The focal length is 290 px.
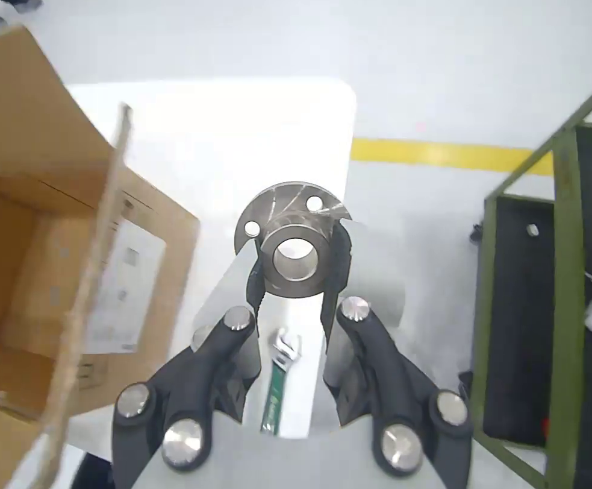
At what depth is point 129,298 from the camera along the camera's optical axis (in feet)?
0.987

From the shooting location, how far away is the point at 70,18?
5.382ft

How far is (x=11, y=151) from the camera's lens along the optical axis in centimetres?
28.5

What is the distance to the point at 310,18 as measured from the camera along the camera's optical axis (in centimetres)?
131.9

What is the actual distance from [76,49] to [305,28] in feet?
4.227

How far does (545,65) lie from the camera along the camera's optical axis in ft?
3.484

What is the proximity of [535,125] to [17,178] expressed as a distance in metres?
1.423

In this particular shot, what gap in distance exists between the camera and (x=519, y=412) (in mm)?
680

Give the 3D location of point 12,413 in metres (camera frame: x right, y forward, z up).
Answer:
(-0.244, 0.230, -0.145)

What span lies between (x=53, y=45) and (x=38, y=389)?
2.175 m

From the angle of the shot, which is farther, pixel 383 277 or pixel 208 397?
pixel 383 277

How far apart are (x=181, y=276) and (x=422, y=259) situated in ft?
2.584

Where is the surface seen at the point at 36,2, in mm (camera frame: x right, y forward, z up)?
(-1745, 1771, 1628)

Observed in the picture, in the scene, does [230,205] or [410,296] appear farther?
[410,296]

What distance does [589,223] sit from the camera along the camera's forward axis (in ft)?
1.633

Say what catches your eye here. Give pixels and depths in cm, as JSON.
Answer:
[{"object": "rigid metal flange", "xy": [285, 219], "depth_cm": 12.9}, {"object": "wrench", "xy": [276, 388], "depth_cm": 33.7}, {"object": "green-framed rack", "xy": [564, 299], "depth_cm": 46.3}]

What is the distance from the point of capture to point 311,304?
362 millimetres

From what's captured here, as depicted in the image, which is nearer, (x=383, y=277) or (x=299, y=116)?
(x=383, y=277)
